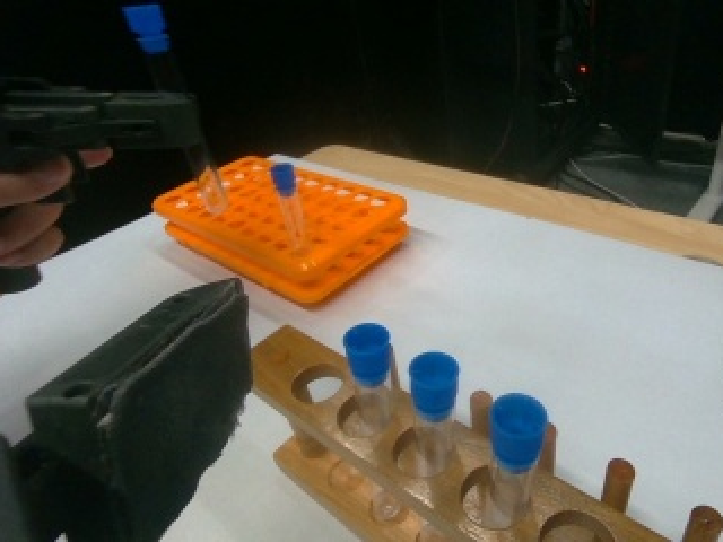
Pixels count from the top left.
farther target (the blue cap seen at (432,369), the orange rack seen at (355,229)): orange rack
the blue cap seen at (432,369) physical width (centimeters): 1.4
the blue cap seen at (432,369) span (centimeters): 2.2
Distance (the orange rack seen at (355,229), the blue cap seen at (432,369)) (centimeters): 25.4
